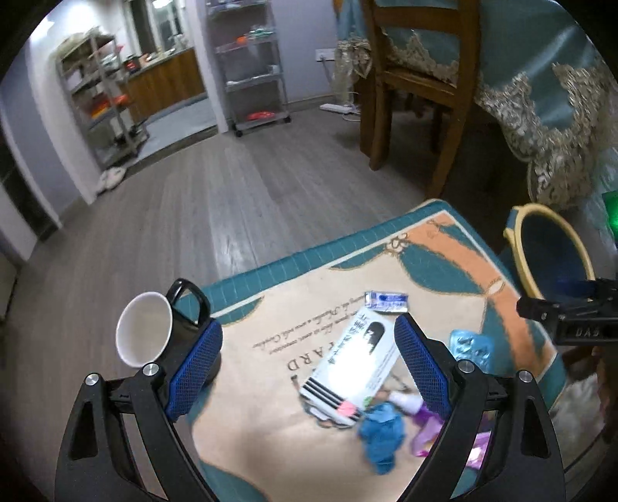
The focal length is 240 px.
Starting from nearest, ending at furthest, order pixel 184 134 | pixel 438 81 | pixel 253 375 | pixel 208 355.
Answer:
1. pixel 208 355
2. pixel 253 375
3. pixel 438 81
4. pixel 184 134

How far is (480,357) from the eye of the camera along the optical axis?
0.223 meters

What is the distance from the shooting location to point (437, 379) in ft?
0.216

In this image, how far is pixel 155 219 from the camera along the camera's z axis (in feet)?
2.788

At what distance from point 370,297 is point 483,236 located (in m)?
0.611

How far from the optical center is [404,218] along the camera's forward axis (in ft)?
1.236

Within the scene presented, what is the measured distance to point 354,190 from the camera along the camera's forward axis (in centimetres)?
80.2

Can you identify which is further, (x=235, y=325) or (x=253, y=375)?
(x=235, y=325)

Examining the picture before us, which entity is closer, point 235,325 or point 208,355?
point 208,355

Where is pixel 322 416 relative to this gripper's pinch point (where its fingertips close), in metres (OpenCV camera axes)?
(0.014, 0.135, 0.079)

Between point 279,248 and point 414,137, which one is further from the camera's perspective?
point 414,137

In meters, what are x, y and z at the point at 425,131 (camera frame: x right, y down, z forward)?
(0.643, -0.689, 1.081)

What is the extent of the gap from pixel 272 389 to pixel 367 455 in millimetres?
133

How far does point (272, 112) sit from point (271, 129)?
0.466 ft

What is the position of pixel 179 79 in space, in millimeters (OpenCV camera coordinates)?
(-1622, -2179, 2010)

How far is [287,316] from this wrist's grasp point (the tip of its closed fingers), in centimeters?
17.6

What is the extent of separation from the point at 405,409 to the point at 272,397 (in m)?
0.150

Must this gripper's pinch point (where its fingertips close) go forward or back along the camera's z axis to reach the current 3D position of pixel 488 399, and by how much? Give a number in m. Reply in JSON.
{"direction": "back", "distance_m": 0.077}

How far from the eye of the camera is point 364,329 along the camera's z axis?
25.9 cm

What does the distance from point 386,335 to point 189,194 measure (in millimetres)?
977

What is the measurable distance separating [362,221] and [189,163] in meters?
1.001

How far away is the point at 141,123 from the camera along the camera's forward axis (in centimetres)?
156.4

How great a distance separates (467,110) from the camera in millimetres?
391

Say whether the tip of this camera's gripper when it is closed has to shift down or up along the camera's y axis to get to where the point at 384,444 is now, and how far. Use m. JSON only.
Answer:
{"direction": "down", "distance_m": 0.134}

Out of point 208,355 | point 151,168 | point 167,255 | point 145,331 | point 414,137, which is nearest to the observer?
point 208,355

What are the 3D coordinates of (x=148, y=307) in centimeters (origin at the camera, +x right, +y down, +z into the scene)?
(-16.9, 5.5, 20.3)

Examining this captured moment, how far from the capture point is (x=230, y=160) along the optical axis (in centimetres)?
105.2
